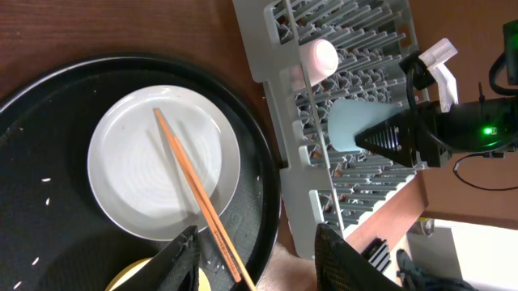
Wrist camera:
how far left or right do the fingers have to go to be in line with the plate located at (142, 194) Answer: Estimate: 5.4 in to the left.
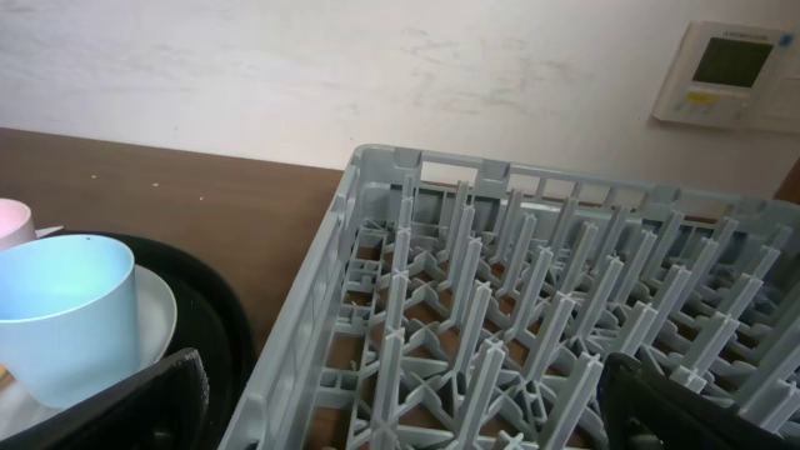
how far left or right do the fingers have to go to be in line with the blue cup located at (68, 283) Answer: Estimate: 8.2 in to the left.
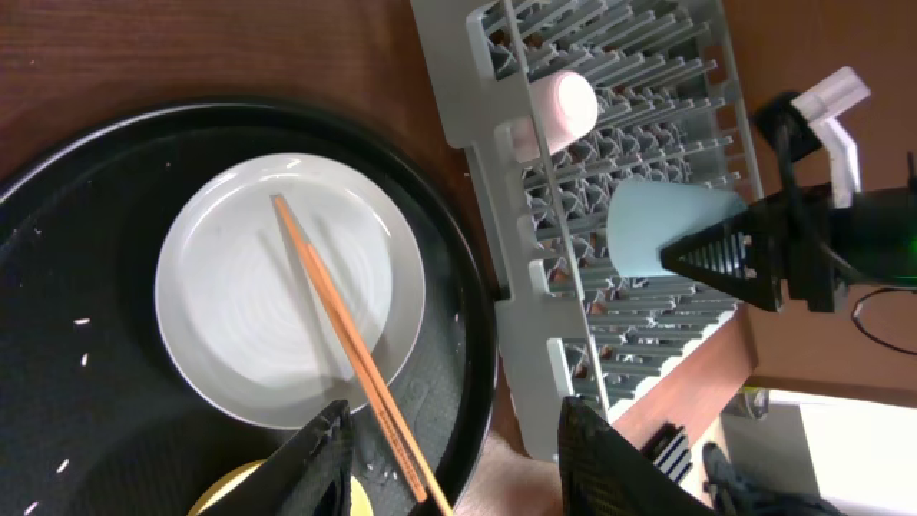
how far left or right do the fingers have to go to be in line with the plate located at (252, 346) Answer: Estimate: 5.4 in to the left.
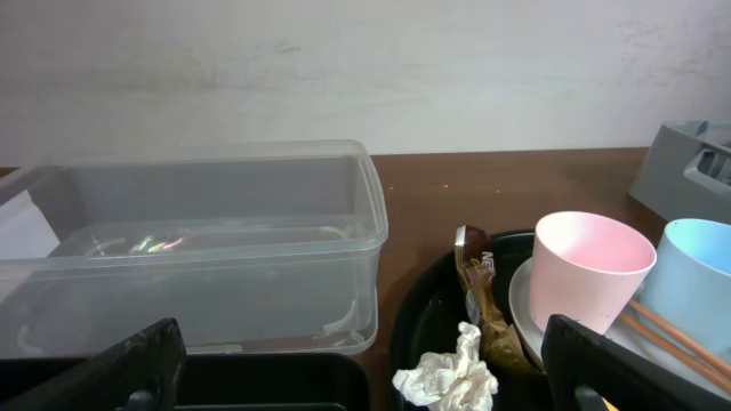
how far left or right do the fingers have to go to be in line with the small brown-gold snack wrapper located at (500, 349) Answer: Estimate: 3.6 in to the right.
